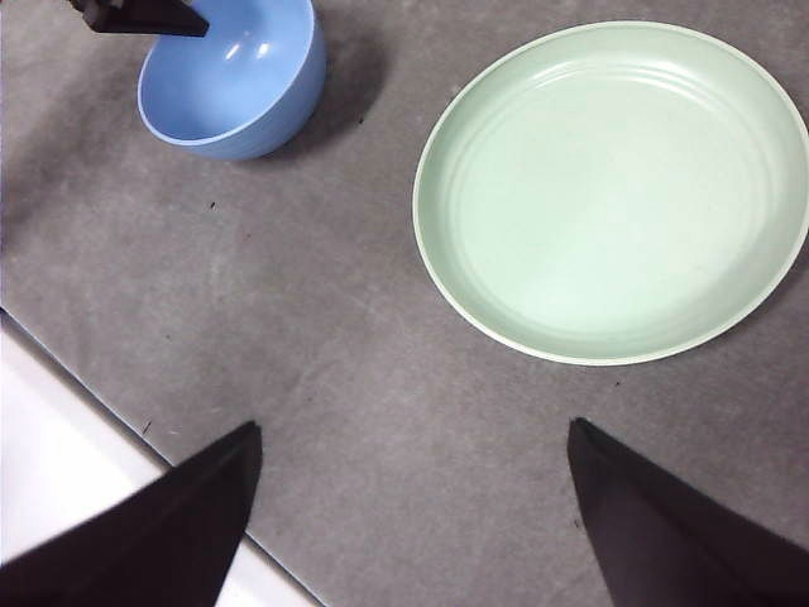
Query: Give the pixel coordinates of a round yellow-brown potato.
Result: The camera can't see the round yellow-brown potato from here.
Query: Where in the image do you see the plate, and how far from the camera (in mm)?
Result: 620,190, 321 millimeters
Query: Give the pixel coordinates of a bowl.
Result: 234,76
